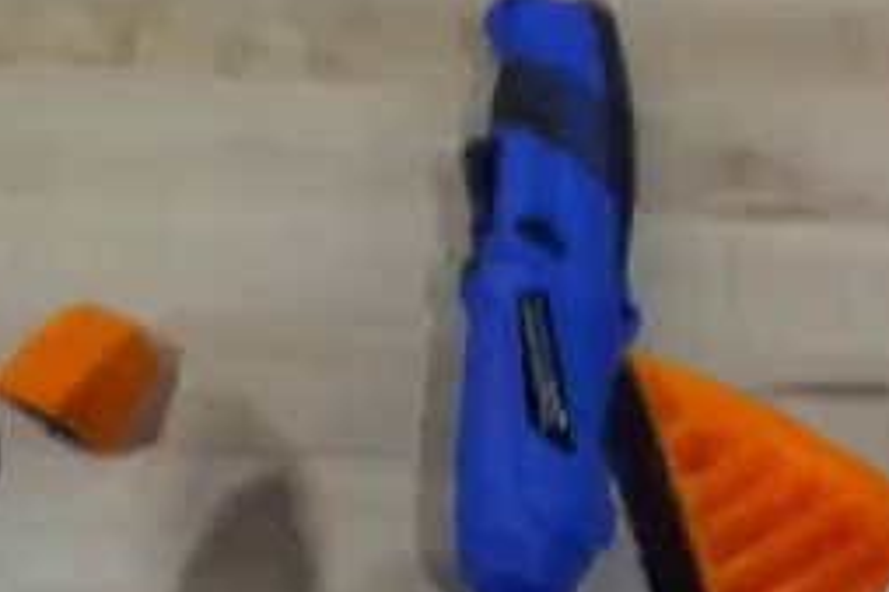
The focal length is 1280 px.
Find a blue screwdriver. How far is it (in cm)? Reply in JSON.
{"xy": [554, 320], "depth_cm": 38.1}
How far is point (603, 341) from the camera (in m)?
0.385
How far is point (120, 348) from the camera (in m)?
0.372
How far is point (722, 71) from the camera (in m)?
0.444
